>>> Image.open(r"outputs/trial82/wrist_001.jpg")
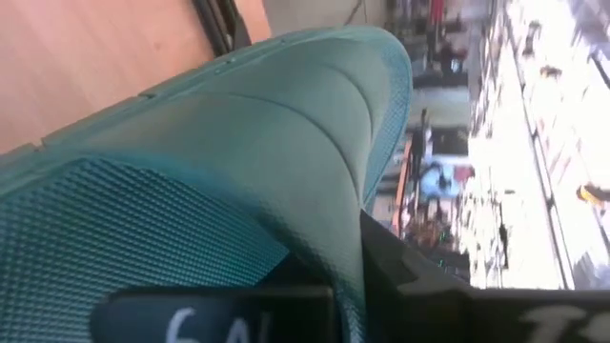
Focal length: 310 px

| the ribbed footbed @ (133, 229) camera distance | 9 cm |
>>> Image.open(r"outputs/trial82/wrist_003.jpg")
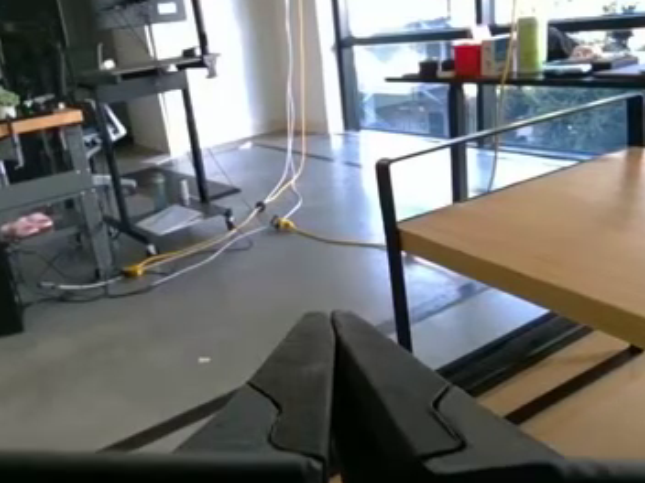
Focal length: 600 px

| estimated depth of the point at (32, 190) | 254 cm |
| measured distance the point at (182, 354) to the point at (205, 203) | 139 cm |
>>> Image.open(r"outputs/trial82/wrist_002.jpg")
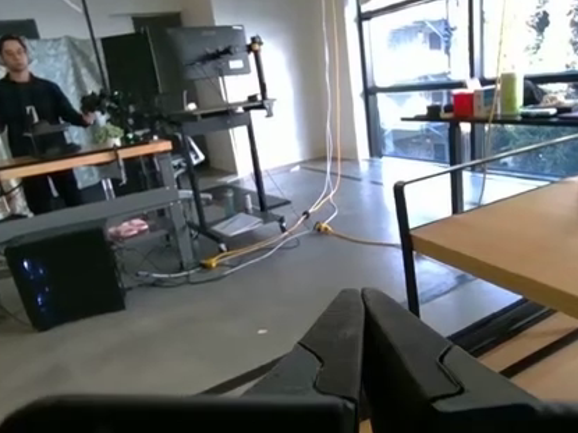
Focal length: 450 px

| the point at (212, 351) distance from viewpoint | 198 cm |
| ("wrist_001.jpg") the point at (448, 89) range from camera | 399 cm |
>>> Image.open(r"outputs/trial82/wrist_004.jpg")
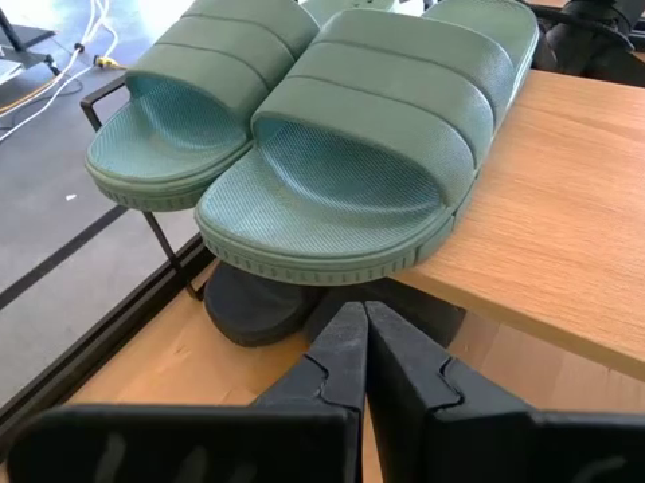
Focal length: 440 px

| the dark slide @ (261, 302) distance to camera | 33 cm |
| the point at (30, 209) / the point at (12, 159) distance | 43 cm |
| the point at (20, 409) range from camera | 30 cm |
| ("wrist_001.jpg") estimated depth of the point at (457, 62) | 401 cm |
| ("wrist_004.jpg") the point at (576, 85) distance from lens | 28 cm |
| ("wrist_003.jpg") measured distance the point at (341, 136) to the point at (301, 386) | 481 cm |
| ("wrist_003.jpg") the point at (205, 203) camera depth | 334 cm |
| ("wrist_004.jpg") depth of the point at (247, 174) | 19 cm |
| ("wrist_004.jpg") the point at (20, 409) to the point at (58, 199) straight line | 170 cm |
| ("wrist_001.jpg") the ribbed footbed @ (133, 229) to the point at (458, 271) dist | 372 cm |
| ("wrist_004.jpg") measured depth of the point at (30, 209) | 172 cm |
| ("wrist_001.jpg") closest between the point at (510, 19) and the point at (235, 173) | the point at (235, 173) |
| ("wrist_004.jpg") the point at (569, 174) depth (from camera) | 22 cm |
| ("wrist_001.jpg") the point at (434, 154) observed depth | 367 cm |
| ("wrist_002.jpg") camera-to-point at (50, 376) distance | 201 cm |
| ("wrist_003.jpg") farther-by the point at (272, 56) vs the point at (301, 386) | 464 cm |
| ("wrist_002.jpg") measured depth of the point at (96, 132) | 281 cm |
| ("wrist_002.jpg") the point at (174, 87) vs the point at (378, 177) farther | the point at (378, 177) |
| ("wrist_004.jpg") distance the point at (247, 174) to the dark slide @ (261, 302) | 15 cm |
